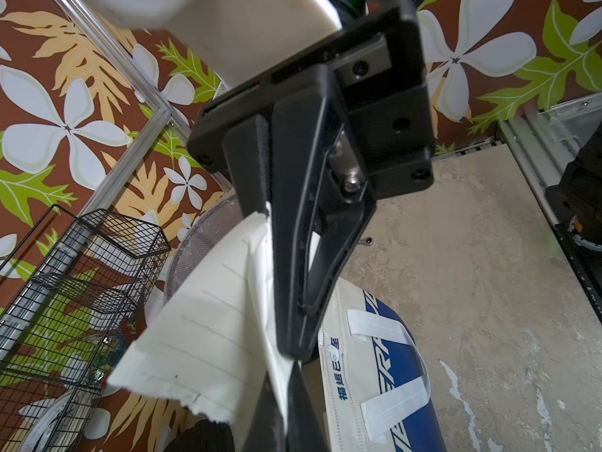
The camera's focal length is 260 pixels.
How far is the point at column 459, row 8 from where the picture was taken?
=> 48.0 cm.
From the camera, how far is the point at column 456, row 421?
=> 38.8 cm.
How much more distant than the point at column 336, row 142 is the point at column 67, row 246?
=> 32.8 cm.
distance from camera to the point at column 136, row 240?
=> 57.0 cm.
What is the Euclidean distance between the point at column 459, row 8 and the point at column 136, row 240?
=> 75.6 cm.
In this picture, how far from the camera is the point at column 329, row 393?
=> 22.5 cm.
